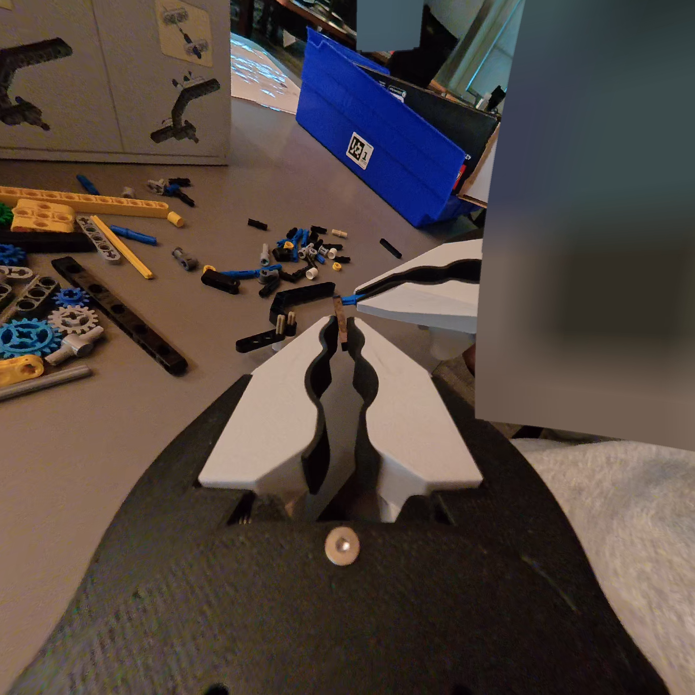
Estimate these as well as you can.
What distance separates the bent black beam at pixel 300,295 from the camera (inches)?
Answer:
8.4
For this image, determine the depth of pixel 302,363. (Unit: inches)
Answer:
3.9
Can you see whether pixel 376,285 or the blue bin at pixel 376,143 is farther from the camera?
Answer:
blue bin at pixel 376,143
